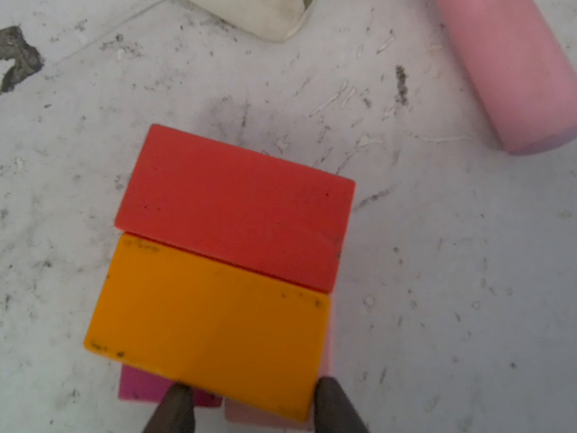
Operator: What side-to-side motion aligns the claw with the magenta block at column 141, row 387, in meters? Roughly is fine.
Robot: 0.03 meters left
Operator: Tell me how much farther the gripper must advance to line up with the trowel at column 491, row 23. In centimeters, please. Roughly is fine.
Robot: approx. 6 centimeters
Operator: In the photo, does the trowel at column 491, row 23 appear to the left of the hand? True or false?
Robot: false
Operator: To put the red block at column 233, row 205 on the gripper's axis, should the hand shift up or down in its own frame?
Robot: up
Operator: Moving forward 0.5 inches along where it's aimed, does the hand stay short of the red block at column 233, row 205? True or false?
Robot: true
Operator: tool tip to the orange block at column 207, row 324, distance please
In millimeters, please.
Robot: approx. 21 millimeters
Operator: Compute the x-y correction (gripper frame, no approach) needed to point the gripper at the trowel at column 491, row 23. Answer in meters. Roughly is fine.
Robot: 0.08 meters right; 0.08 meters up
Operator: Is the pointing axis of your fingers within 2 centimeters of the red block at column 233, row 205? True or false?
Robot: false
